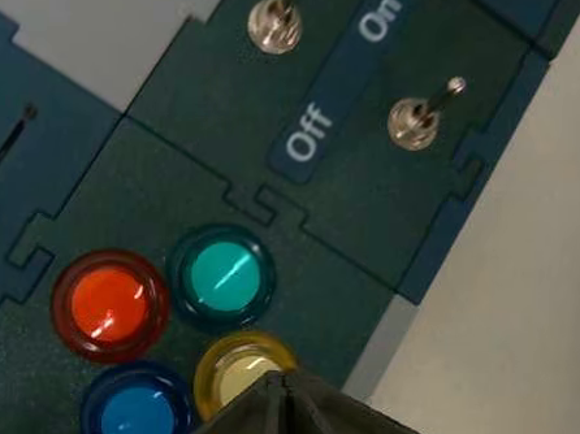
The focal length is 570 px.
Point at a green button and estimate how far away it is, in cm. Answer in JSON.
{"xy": [225, 278], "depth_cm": 16.1}
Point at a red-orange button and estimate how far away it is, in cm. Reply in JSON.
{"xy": [111, 311], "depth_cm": 15.5}
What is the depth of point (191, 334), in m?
0.167
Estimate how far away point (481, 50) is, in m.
0.185
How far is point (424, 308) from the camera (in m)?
0.277
